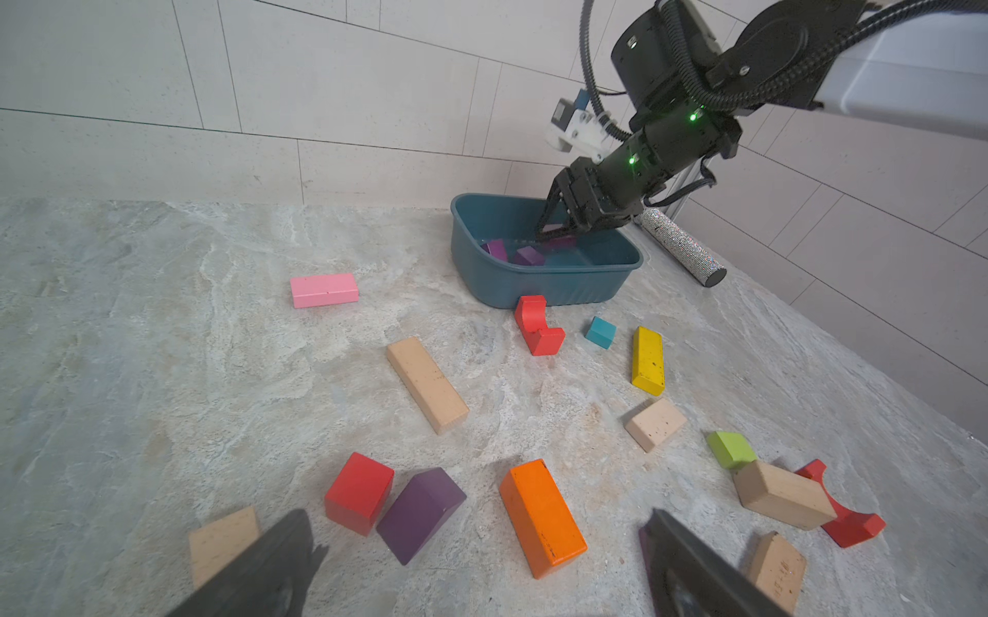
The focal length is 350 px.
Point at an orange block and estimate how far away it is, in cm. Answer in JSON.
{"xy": [547, 530], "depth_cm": 21.7}
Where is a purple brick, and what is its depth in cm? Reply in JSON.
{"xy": [430, 497], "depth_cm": 21.3}
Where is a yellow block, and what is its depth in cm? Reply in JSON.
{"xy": [646, 356], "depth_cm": 38.1}
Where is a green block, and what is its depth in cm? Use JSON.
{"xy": [728, 444], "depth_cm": 32.0}
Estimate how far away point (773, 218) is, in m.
0.702
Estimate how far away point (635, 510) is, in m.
0.266
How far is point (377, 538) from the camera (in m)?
0.212
